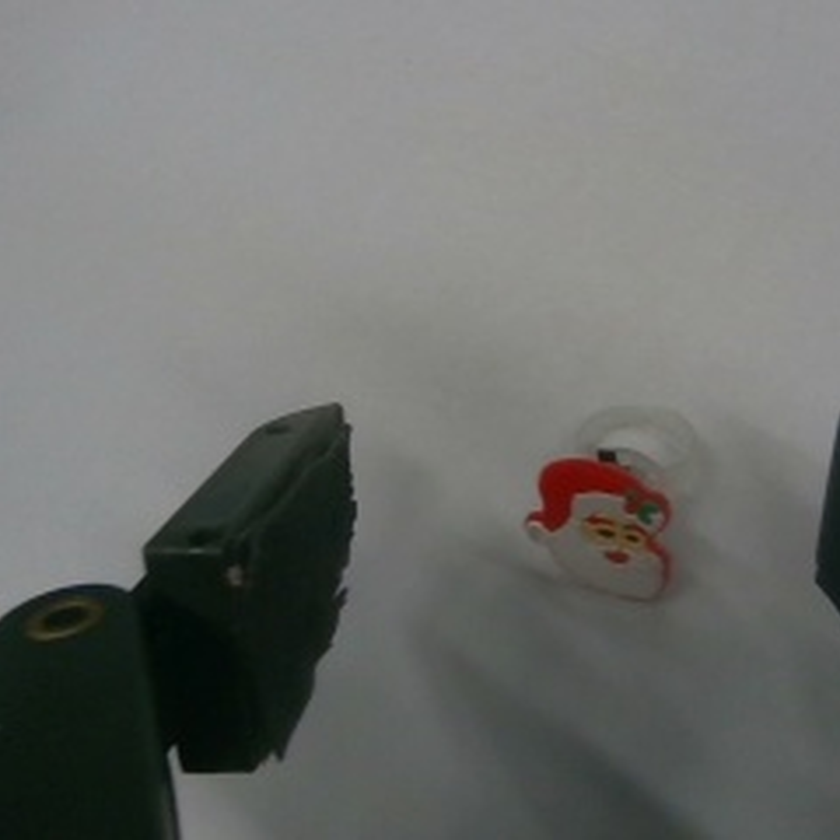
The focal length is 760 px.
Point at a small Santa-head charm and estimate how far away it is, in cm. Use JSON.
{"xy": [600, 519], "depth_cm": 11.1}
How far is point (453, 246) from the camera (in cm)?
16.3
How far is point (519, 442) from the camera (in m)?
0.140
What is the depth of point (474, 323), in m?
0.153
